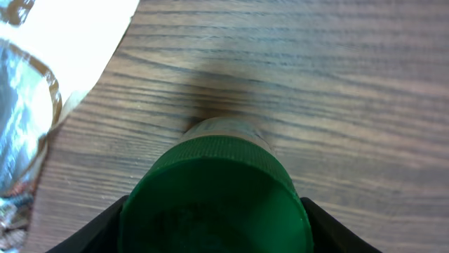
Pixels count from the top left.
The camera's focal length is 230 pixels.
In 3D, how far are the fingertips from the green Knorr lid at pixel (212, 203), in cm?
3.7 centimetres
